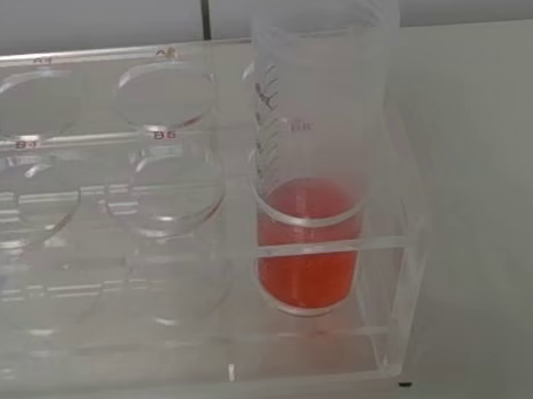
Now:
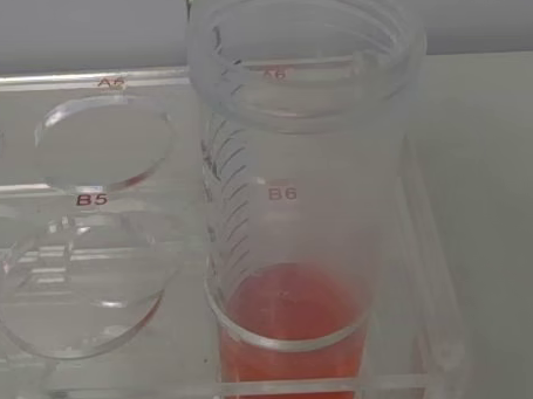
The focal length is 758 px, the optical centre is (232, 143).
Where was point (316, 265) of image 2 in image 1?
[328, 169]
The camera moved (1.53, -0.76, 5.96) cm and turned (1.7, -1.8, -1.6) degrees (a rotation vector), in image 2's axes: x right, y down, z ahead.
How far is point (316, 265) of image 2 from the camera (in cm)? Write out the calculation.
In image 1: (328, 169)
Lens distortion: small
Without the rotation = (328, 169) rotated by (-1.7, 1.8, 1.6) degrees = (351, 195)
Disparity in y = 195 − 265 = -70 px
Pixels from centre = 195 − 143 = 52 px
Depth = (focal length × move down − pixels from centre × move ahead) / disparity = (758 × (-0.76) − 52 × 5.96) / (-70) = (-576.08 − 309.92) / (-70) = -886 / (-70) = 12.7 cm
